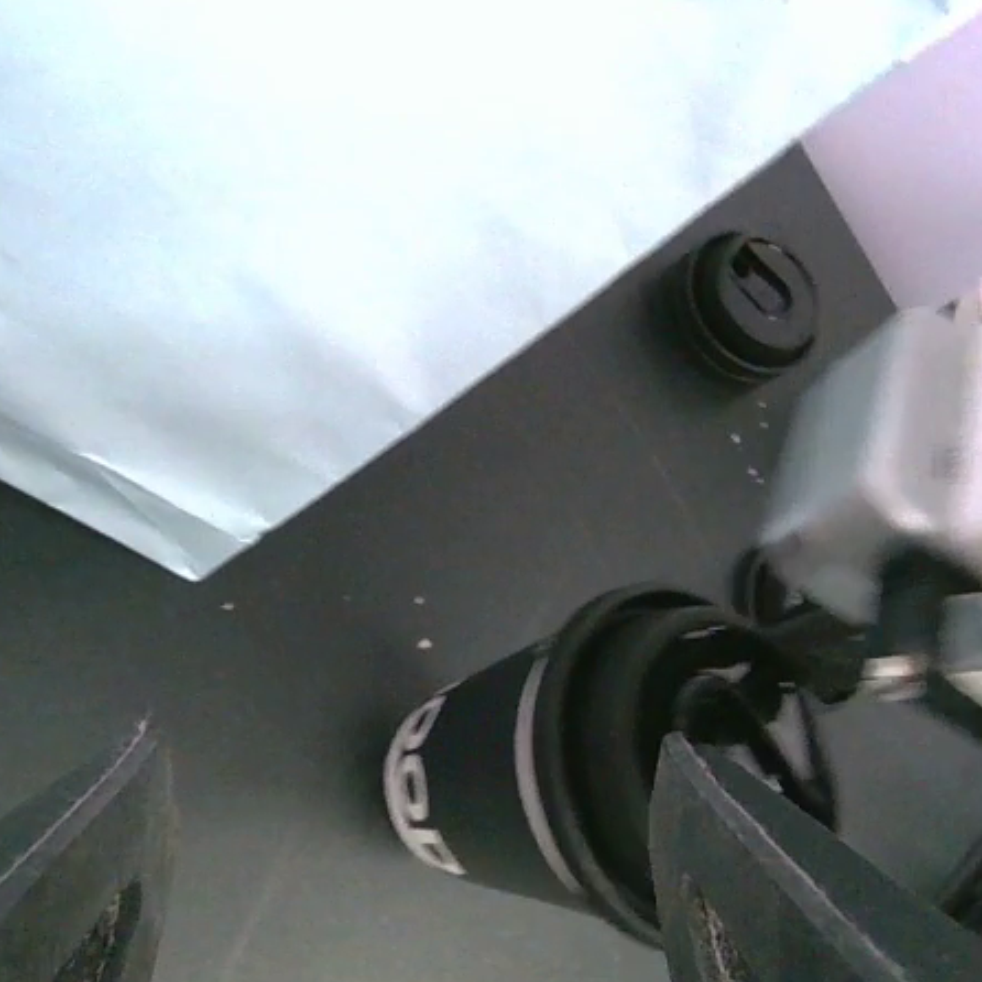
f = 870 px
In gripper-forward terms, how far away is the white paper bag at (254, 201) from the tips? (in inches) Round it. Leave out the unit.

4

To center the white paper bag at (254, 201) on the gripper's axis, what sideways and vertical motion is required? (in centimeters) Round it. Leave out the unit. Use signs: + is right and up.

[-3, 5]

